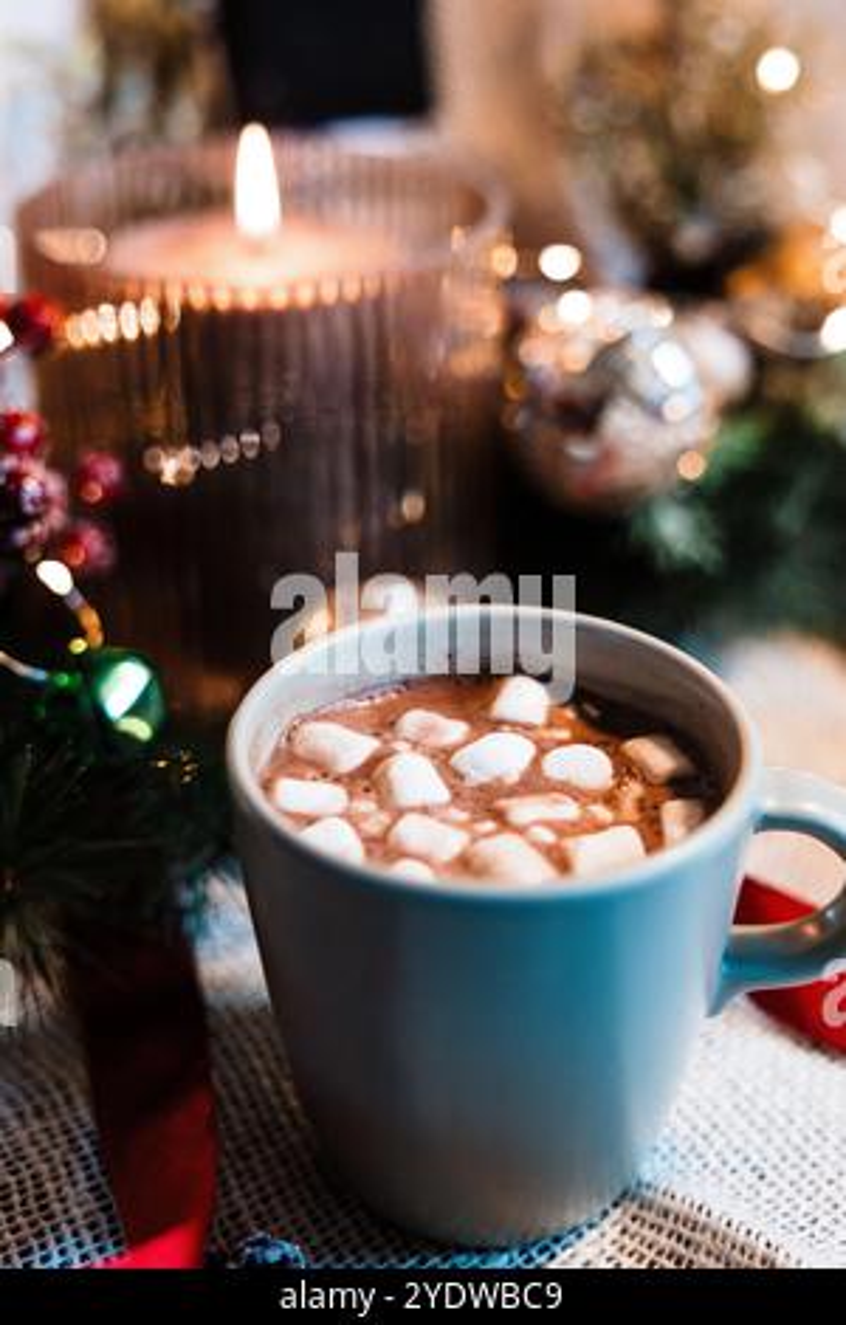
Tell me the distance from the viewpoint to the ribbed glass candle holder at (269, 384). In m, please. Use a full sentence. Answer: From the lens, the ribbed glass candle holder at (269, 384) is about 0.491 m away.
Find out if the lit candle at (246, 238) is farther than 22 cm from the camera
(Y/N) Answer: Y.
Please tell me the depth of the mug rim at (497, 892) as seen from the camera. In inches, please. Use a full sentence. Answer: Along the camera's viewing axis, the mug rim at (497, 892) is 14.3 in out.
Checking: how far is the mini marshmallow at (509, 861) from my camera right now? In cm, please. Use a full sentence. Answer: From the lens, the mini marshmallow at (509, 861) is about 38.0 cm away.
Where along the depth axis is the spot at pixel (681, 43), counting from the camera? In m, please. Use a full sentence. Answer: The distance from the camera to the spot at pixel (681, 43) is 0.592 m.
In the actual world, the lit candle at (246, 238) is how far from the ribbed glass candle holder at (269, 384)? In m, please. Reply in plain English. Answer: Straight-line distance, the lit candle at (246, 238) to the ribbed glass candle holder at (269, 384): 0.062 m.
